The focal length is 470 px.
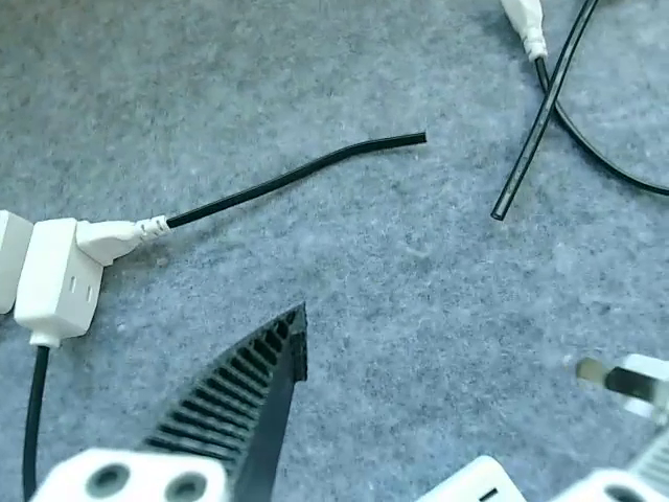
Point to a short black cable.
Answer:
(304, 168)

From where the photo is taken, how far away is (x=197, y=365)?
0.206 meters

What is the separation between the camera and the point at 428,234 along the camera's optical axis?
206 millimetres

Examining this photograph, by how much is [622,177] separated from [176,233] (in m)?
0.201

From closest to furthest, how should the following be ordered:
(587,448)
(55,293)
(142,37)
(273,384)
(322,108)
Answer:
(273,384), (587,448), (55,293), (322,108), (142,37)

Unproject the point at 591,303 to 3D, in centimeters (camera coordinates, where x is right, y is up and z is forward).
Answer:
(10.0, -2.0, 18.4)

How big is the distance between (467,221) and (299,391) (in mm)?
102

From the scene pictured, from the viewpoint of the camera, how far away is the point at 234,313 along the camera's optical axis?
0.692ft

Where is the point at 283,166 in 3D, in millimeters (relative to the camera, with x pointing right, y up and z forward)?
(-25, 42, 231)

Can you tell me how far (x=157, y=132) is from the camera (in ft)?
0.828

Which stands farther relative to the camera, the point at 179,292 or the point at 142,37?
the point at 142,37

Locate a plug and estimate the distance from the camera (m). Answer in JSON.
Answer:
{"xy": [110, 238], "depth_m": 0.215}

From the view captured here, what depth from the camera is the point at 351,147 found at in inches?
8.88

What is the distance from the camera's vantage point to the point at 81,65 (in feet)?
0.917

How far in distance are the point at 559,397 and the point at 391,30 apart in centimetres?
19.1

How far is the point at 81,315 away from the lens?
213mm

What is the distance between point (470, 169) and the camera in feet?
0.698

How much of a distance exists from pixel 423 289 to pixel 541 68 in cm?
11.7

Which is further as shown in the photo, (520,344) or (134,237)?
(134,237)
